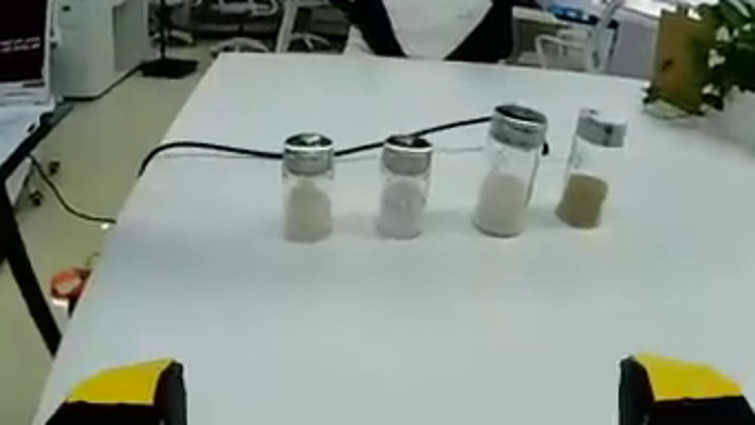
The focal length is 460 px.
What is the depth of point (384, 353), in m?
0.300
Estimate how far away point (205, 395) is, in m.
0.242
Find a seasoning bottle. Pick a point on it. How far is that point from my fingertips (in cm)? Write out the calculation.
Where the fingertips would meet: at (398, 342), depth ≈ 12.4 cm
Seasoning bottle: at (516, 128), depth ≈ 41.0 cm
Ahead = object depth - fingertip depth = 41.0 - 12.4 = 28.6 cm
Right of the fingertips ≈ 10.0 cm
Down from the fingertips ≈ -8.2 cm
Straight-line distance = √(ahead² + right² + down²) = √(28.6² + 10.0² + (-8.2)²) = 31.4 cm
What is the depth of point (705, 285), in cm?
39.6
